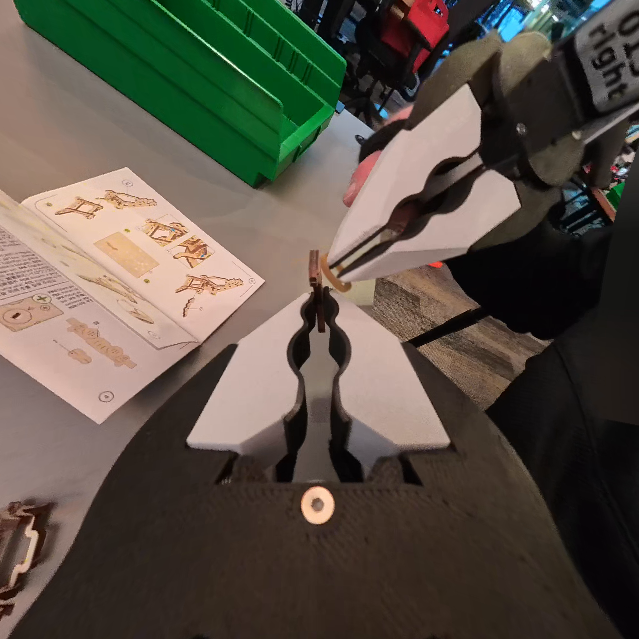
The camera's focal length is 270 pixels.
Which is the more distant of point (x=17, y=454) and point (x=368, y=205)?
point (x=17, y=454)
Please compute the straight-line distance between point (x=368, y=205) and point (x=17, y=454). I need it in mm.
223
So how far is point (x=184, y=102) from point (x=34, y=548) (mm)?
353
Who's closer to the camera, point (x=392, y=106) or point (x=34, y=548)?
point (x=34, y=548)
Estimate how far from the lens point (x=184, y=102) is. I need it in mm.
266
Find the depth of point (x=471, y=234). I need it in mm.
125
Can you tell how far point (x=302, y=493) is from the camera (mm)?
51
